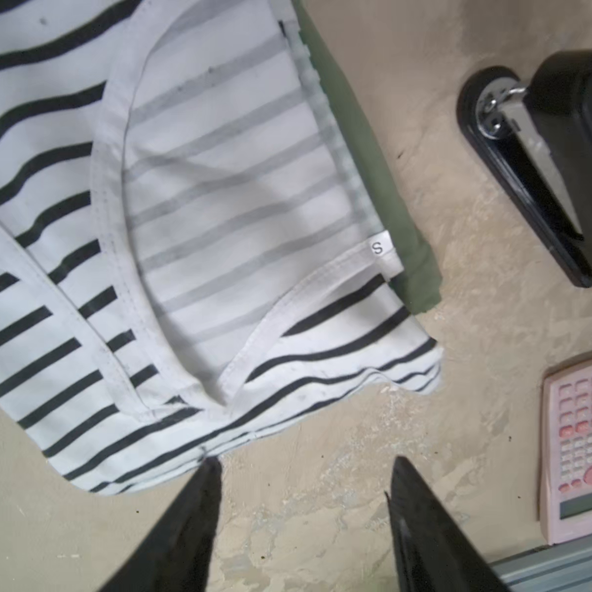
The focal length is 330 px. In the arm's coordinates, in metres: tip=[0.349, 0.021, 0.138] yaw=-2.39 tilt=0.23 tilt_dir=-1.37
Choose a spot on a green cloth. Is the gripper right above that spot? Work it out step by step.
Green cloth: at (416, 284)
Spot straight below the gripper: (292, 363)
Error right in the picture ≈ 0.073 m
Error up in the picture ≈ 0.029 m
Picture right, in the arm's axes = (cos(yaw), sin(yaw)) = (cos(-2.39), sin(-2.39)) = (-0.731, -0.683)
Picture up, in the arm's axes = (-sin(yaw), cos(yaw)) = (0.683, -0.731)
Move = error right × picture right + error up × picture up = 0.073 × (-0.731, -0.683) + 0.029 × (0.683, -0.731) = (-0.034, -0.071) m
Target = tip + move = (0.349, 0.021) + (-0.034, -0.071) = (0.315, -0.050) m
Distance to move = √((-0.034)² + (-0.071)²) = 0.079 m
Lined up (within 0.02 m)? 0.079 ≥ 0.02, so no
